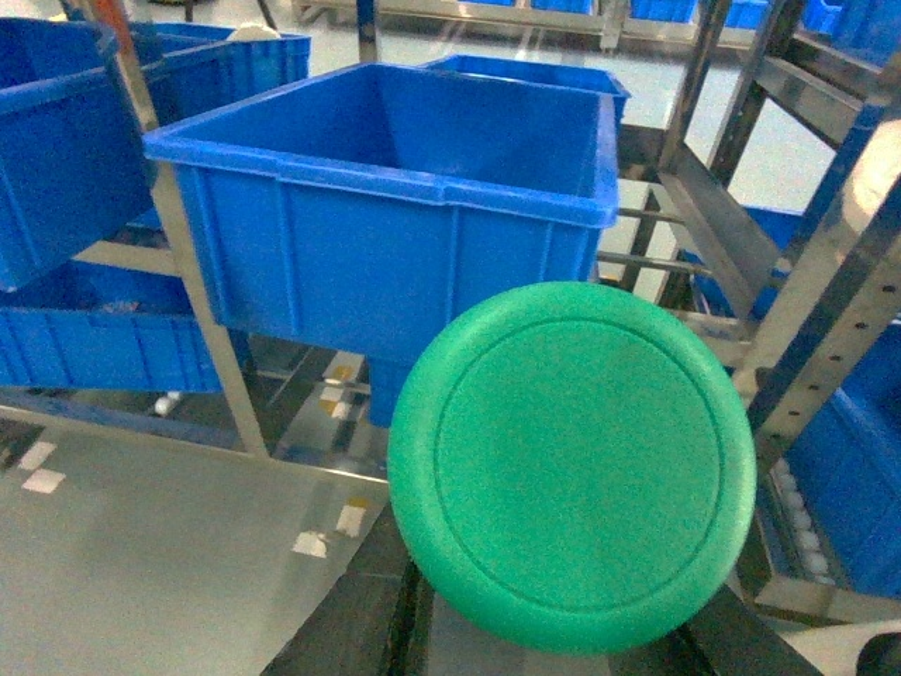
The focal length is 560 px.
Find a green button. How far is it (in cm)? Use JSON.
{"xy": [570, 466], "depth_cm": 6.5}
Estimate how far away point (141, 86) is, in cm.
51.1
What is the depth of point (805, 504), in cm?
81.0
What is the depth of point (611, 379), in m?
0.064
